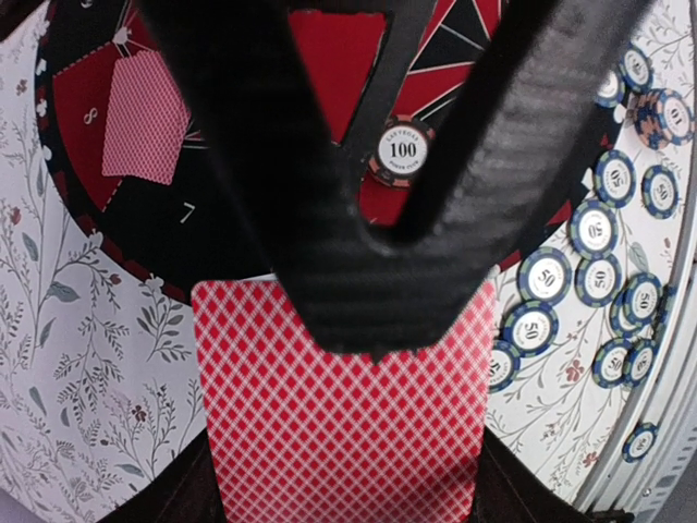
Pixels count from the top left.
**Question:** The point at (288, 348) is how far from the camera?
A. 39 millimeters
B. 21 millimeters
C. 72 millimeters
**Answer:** C.

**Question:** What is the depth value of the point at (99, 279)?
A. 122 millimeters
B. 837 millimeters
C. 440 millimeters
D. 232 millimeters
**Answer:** D.

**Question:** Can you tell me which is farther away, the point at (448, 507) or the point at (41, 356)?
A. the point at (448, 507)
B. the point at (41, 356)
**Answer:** B.

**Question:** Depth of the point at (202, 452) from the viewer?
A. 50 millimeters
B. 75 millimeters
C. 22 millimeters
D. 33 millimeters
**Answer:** B.

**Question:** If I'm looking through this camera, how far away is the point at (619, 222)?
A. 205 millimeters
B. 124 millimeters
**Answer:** A.

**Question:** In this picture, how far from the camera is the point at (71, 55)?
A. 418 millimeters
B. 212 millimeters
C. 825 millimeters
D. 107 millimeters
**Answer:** B.

